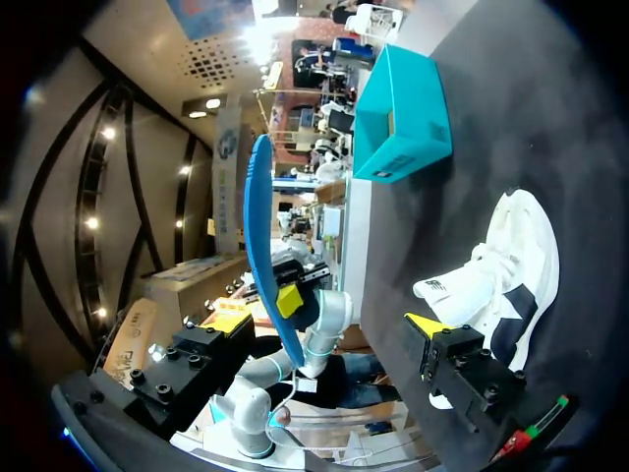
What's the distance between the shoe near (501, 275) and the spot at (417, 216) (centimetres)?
38.0 cm
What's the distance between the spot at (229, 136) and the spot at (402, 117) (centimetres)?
691.6 cm
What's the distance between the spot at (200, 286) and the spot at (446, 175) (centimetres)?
630.0 cm
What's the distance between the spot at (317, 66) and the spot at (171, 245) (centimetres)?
706.9 cm
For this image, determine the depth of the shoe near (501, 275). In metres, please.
0.154 m
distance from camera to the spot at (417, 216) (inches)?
20.3 in
